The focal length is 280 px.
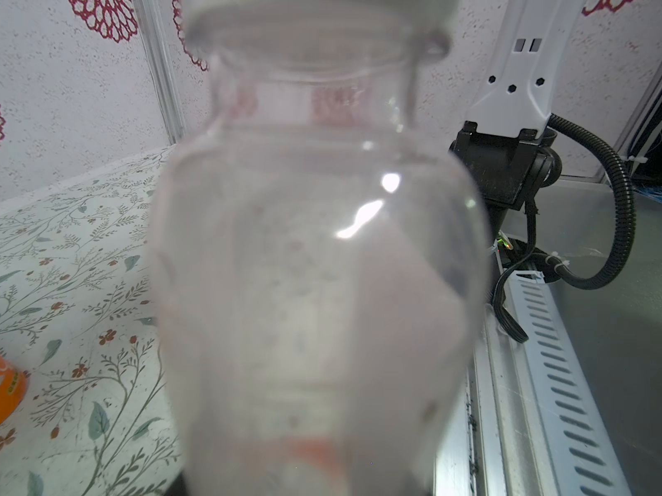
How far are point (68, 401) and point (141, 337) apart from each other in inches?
2.70

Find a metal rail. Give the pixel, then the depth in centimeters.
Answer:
(545, 343), 27.9 centimeters

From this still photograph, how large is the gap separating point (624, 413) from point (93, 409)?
1.336ft

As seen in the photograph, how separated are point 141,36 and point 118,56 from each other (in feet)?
0.29

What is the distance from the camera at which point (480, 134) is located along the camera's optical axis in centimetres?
29.2

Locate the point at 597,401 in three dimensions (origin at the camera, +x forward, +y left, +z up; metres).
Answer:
(0.240, -0.202, -0.110)

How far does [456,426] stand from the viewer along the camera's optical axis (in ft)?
0.72

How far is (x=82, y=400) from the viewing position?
0.687 feet

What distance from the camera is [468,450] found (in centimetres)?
20.7

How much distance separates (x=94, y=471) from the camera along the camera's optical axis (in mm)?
175

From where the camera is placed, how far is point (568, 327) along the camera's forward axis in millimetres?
296

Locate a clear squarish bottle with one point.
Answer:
[317,265]

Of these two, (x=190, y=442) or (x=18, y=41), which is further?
(x=18, y=41)

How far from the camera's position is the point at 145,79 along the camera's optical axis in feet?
2.23

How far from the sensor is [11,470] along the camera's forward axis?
0.17 m

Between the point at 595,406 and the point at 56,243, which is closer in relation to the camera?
the point at 595,406

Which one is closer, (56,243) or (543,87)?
(543,87)

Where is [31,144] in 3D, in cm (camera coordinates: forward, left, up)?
(48.6, 59.8, 19.4)

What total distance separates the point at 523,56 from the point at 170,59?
82.6cm
